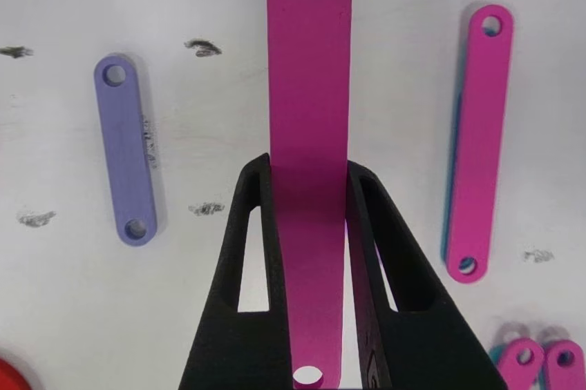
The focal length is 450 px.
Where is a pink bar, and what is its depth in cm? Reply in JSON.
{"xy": [488, 61], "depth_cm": 20.2}
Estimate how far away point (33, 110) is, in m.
0.209
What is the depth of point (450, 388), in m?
0.067
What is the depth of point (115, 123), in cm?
20.3
